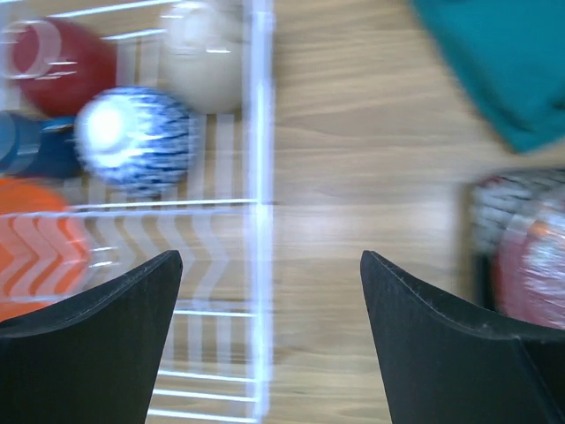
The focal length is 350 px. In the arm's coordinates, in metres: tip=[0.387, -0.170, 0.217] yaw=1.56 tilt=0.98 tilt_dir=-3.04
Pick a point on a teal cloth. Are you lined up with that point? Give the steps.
Teal cloth: pixel (503, 46)
Where the gripper would land if lowered straight down: (314, 254)
Gap right in the image ≈ 0.163 m
Gap up in the image ≈ 0.168 m
Image right, in the arm's axes = (cos(yaw), sin(yaw)) = (cos(1.56), sin(1.56)) = (0.011, 1.000)
Image up, in the arm's axes = (-sin(yaw), cos(yaw)) = (-1.000, 0.011)
Move = gap right · image right + gap up · image up = 0.163 · (0.011, 1.000) + 0.168 · (-1.000, 0.011) = (-0.166, 0.165) m
Goal = tip + move = (0.387, -0.170) + (-0.166, 0.165) = (0.221, -0.005) m
Length of the move = √((-0.166)² + 0.165²) = 0.234 m
Lined up (within 0.02 m)? 0.234 ≥ 0.02, so no
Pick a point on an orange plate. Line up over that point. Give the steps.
Orange plate: pixel (44, 251)
Where the gripper would land if lowered straight down: (314, 254)
Gap right in the image ≈ -0.274 m
Gap up in the image ≈ 0.004 m
Image right, in the arm's axes = (cos(yaw), sin(yaw)) = (cos(1.56), sin(1.56)) = (0.011, 1.000)
Image up, in the arm's axes = (-sin(yaw), cos(yaw)) = (-1.000, 0.011)
Move = gap right · image right + gap up · image up = -0.274 · (0.011, 1.000) + 0.004 · (-1.000, 0.011) = (-0.007, -0.274) m
Goal = tip + move = (0.387, -0.170) + (-0.007, -0.274) = (0.380, -0.444) m
Length of the move = √((-0.007)² + (-0.274)²) = 0.274 m
Already lined up (within 0.02 m)? 0.274 ≥ 0.02, so no
